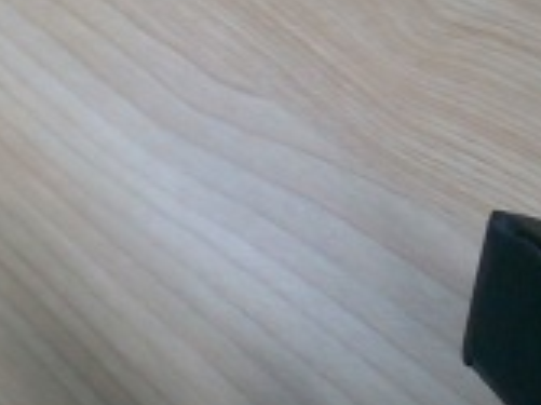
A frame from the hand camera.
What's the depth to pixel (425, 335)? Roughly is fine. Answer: ~142 millimeters.
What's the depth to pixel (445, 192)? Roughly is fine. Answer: ~160 millimeters.
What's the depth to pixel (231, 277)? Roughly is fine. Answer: ~147 millimeters.
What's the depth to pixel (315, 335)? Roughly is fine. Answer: ~141 millimeters.
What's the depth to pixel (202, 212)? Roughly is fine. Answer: ~154 millimeters.
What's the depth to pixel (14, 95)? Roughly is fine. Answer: ~170 millimeters.
